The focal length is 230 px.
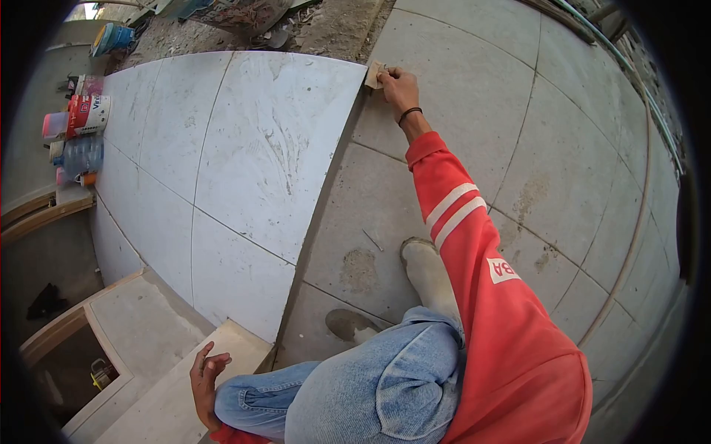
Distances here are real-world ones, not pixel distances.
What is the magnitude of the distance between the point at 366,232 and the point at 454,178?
0.890 feet

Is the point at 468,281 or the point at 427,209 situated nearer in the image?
the point at 468,281

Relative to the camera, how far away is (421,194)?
348mm

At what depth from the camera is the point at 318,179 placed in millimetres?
483

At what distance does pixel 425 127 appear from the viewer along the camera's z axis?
33.9 centimetres

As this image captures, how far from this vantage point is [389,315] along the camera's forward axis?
0.599m

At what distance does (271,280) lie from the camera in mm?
600

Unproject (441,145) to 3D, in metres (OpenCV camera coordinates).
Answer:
(0.153, -0.136, 0.333)

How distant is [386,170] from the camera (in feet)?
1.632

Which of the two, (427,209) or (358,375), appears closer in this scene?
(358,375)

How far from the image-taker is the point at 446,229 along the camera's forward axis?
317mm

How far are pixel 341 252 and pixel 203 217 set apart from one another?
460 mm

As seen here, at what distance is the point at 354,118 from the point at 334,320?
0.513 m

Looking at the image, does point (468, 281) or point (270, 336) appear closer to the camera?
point (468, 281)

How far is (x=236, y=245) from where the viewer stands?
609 mm

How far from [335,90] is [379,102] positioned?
0.103 metres

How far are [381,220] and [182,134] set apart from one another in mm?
703

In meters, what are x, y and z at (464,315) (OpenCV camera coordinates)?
(0.143, 0.107, 0.238)

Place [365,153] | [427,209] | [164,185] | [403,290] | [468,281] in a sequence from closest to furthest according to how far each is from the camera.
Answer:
1. [468,281]
2. [427,209]
3. [365,153]
4. [403,290]
5. [164,185]

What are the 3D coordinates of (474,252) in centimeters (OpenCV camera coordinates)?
(16.5, 3.1, 26.4)

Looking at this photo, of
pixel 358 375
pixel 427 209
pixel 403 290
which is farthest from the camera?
pixel 403 290

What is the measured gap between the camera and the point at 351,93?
41.6 cm

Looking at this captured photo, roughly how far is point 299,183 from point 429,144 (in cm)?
29.4
